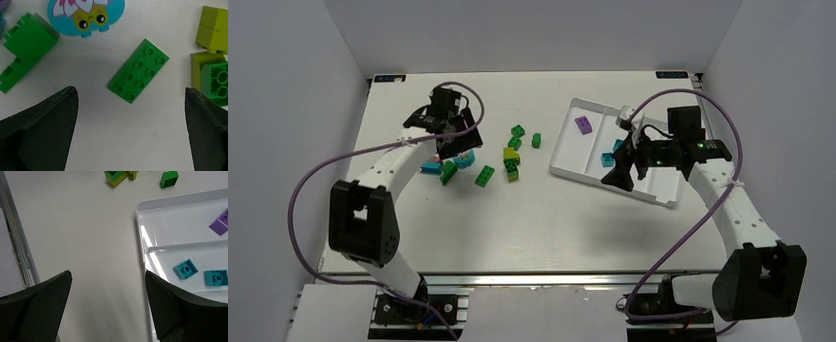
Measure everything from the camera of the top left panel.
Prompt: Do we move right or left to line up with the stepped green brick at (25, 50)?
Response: For the stepped green brick at (25, 50), it's left.

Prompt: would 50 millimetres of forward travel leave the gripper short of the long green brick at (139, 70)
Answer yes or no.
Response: Yes

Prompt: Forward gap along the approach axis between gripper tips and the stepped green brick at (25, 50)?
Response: 5.6 centimetres forward.

